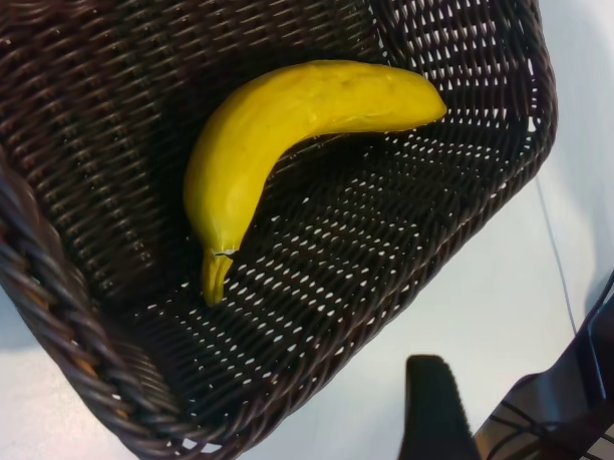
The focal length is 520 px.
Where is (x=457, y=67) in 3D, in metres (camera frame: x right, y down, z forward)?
(0.107, -0.116, 0.368)

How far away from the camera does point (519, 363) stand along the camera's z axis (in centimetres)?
63.8

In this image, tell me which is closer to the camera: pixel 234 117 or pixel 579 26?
pixel 234 117

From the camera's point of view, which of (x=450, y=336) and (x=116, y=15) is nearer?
(x=116, y=15)

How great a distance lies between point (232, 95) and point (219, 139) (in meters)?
0.034

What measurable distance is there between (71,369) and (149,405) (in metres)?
0.036

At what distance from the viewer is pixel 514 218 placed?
0.586 meters

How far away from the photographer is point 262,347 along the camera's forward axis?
0.267 meters

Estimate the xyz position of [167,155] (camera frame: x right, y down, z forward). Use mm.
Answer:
(-82, -44, 308)

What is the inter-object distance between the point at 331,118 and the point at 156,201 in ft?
0.378

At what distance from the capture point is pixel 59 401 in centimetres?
29.2

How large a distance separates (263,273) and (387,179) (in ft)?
0.369

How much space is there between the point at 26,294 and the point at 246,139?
14.2 cm

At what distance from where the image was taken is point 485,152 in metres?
0.347

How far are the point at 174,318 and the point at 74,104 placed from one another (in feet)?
0.419

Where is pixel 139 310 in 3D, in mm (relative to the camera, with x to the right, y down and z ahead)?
(-97, 47, 307)

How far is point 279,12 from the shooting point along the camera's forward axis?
13.48 inches

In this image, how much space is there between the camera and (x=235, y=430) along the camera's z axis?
9.09 inches

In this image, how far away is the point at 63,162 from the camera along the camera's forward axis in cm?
27.1

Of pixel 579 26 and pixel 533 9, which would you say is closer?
pixel 533 9

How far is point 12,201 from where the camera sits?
0.175m
